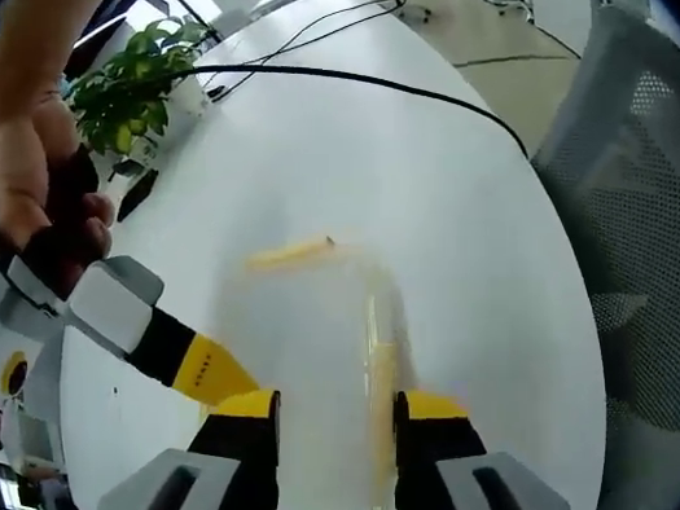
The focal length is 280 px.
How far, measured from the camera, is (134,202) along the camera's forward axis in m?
0.504

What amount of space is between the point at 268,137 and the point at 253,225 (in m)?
0.151

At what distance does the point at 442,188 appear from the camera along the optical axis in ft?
0.703

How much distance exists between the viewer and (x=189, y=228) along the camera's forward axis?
0.343m

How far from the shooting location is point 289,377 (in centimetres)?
19.8

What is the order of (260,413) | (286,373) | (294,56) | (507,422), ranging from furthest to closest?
1. (294,56)
2. (286,373)
3. (507,422)
4. (260,413)

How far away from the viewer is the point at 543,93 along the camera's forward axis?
45.45 inches

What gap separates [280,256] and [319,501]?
0.217m

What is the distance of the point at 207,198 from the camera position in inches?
13.91

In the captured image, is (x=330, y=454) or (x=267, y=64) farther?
(x=267, y=64)

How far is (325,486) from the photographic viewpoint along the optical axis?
149 mm

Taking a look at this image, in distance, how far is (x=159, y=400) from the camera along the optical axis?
0.799 ft

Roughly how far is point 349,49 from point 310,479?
604 mm

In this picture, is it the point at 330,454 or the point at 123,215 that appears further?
the point at 123,215

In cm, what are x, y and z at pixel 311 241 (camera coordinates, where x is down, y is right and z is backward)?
(-1.2, -2.5, -24.4)

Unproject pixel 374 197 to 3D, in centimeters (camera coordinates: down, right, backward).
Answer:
(-5.1, 3.1, -23.7)

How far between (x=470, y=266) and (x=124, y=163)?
0.822 m

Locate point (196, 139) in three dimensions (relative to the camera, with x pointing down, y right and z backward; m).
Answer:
(-0.249, -0.304, -0.489)

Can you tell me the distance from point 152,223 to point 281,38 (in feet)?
2.170

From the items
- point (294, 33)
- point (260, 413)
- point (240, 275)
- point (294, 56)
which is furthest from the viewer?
point (294, 33)

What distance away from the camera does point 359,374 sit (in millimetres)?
179

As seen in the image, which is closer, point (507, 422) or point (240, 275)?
point (507, 422)

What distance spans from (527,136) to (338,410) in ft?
5.101
